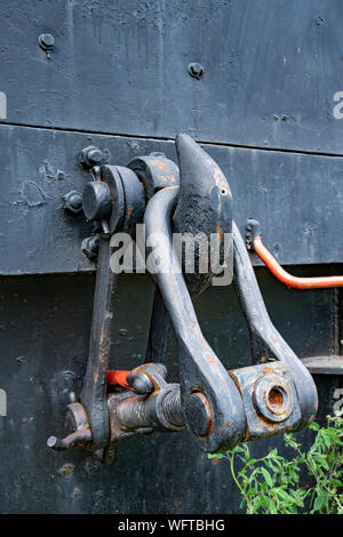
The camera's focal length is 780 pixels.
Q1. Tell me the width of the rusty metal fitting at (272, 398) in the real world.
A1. Approximately 7 centimetres.

